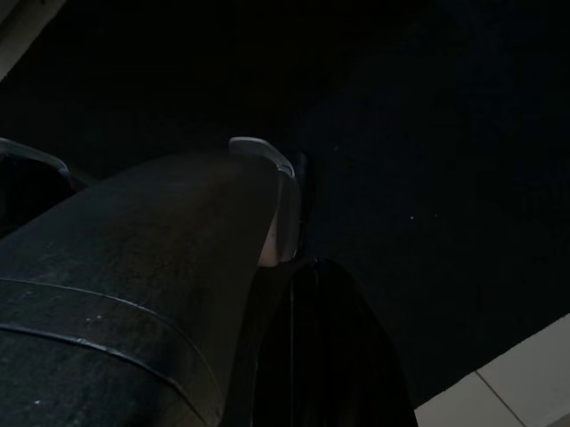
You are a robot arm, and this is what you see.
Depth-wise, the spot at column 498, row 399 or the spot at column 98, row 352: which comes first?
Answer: spot at column 98, row 352
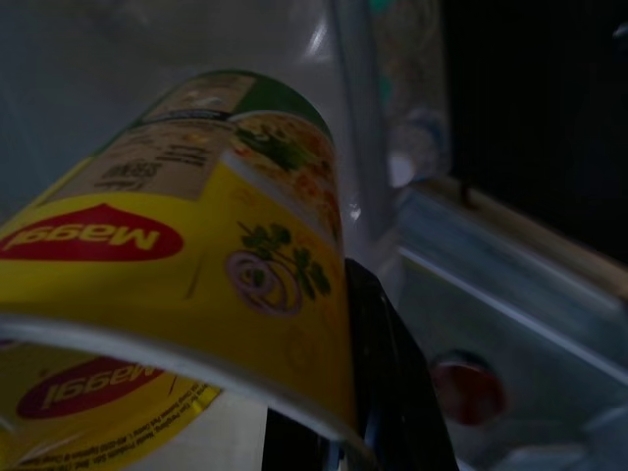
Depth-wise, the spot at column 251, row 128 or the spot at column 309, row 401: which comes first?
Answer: spot at column 309, row 401
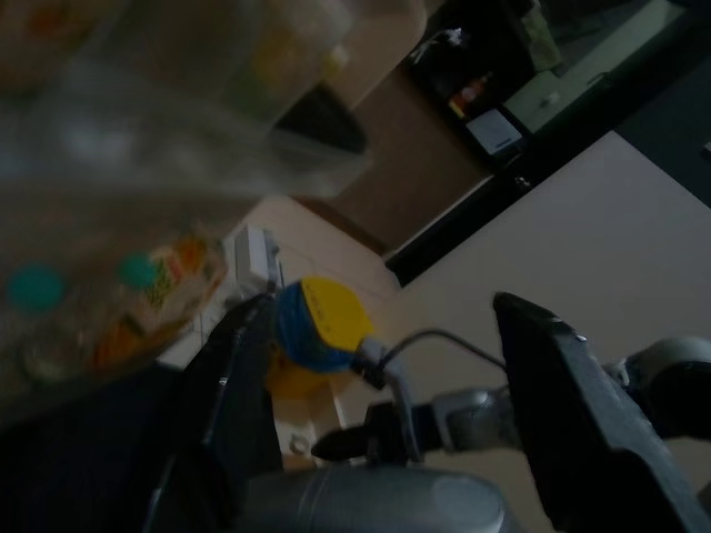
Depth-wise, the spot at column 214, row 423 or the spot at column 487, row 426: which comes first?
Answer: spot at column 214, row 423
